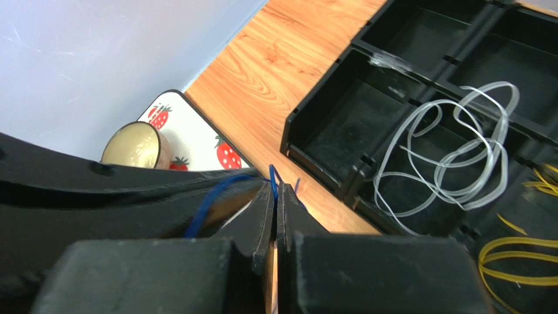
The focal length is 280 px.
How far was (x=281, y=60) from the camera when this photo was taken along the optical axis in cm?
51.3

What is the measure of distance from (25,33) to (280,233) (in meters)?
0.530

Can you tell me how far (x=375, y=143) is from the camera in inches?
13.09

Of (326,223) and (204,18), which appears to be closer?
(326,223)

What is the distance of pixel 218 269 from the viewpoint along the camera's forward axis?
0.035 meters

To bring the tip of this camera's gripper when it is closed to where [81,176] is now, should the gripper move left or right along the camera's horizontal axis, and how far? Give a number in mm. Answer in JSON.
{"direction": "left", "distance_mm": 65}

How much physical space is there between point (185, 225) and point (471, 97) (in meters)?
0.329

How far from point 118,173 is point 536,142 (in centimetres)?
36.3

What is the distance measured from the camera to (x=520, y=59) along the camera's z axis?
37.3 cm

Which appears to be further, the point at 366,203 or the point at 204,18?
the point at 204,18

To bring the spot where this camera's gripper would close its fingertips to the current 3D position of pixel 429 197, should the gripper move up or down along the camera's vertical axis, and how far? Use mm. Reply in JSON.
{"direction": "down", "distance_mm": 37}

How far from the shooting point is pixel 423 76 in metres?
0.328

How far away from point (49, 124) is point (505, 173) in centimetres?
68.3

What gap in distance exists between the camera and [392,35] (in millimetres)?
434

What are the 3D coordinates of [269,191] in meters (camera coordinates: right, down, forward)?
(-0.003, 0.016, 0.126)

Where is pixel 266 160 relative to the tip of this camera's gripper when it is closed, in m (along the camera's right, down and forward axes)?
(-0.015, -0.009, 0.316)

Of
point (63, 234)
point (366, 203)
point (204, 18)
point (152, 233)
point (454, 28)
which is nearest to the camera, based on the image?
point (63, 234)

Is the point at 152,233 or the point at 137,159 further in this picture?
the point at 137,159

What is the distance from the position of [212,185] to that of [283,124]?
13.86 inches

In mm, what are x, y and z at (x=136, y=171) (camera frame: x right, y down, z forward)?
(-57, 6, 114)

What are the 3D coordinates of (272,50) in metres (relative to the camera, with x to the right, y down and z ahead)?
(-0.006, -0.199, 0.529)

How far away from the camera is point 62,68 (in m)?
0.463

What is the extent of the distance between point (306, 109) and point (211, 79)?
0.842 feet

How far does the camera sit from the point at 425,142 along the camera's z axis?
38.4 cm

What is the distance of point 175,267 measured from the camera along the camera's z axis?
0.105 ft

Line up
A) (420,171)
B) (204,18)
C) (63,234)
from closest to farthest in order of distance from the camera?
(63,234) < (420,171) < (204,18)

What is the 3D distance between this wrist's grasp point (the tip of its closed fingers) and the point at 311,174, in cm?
25.5
